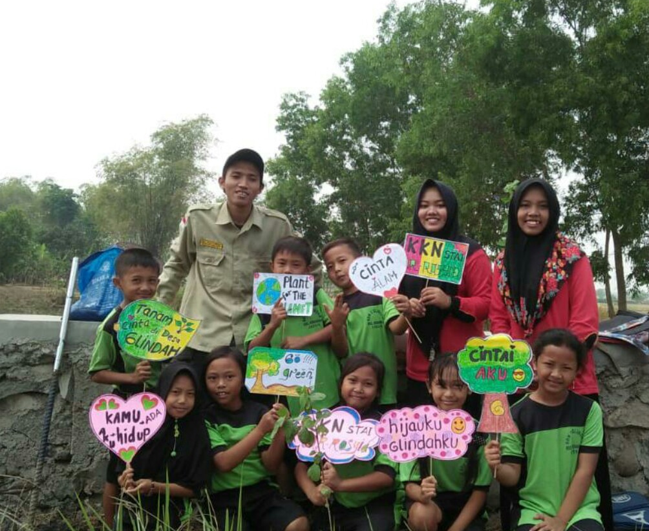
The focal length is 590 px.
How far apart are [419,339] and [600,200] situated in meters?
10.5

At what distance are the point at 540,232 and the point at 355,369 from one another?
3.54 feet

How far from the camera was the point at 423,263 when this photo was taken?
2868 millimetres

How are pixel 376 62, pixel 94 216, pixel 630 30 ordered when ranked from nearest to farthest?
1. pixel 630 30
2. pixel 376 62
3. pixel 94 216

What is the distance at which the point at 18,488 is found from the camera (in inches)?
135

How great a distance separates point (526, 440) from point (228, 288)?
166 cm

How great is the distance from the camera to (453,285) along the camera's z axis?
2.97 metres

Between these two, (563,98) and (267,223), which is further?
(563,98)

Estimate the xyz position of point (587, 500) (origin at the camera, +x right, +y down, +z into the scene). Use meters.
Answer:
(1.11, 1.00, 2.51)

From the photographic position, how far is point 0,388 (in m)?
3.52

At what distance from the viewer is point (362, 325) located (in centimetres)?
307

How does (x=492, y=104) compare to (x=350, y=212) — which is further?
(x=350, y=212)

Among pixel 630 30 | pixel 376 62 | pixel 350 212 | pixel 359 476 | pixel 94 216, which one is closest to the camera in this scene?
pixel 359 476

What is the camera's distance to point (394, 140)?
20.8 m

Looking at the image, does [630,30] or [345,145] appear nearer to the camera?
[630,30]

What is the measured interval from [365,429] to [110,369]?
132 centimetres

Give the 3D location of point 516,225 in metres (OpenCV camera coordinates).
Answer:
(0.92, -0.19, 2.83)

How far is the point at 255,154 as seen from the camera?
3195 millimetres

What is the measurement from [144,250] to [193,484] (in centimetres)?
118

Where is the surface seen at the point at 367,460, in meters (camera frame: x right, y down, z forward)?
(0.20, 0.90, 2.74)

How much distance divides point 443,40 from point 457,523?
12.3 m

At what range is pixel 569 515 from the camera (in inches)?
95.3

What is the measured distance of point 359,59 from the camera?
20.9m
